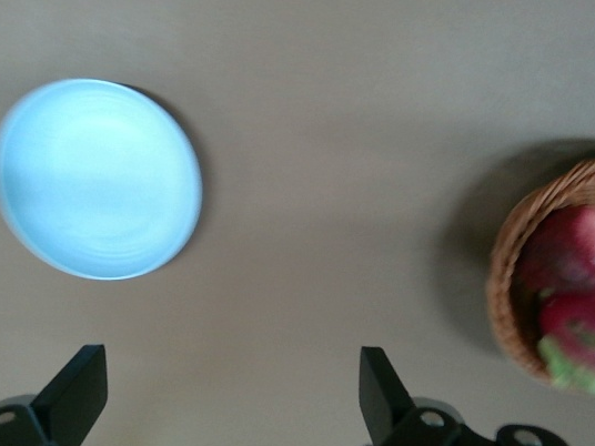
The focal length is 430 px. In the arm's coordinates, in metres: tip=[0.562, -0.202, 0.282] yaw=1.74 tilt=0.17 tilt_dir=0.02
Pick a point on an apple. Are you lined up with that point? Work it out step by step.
Apple: at (564, 252)
Going straight down, the gripper lands at: (256, 199)
Error right in the picture ≈ 0.253 m
Error up in the picture ≈ -0.024 m
Picture right, in the arm's axes = (cos(yaw), sin(yaw)) = (cos(1.74), sin(1.74)) = (-0.168, 0.986)
Picture up, in the arm's axes = (-sin(yaw), cos(yaw)) = (-0.986, -0.168)
Move = error right × picture right + error up × picture up = 0.253 × (-0.168, 0.986) + (-0.024) × (-0.986, -0.168) = (-0.019, 0.253) m
Target = tip + move = (0.562, -0.202) + (-0.019, 0.253) = (0.543, 0.051) m
Distance to move = √((-0.019)² + 0.253²) = 0.254 m
Lined up (within 0.02 m)? 0.254 ≥ 0.02, so no
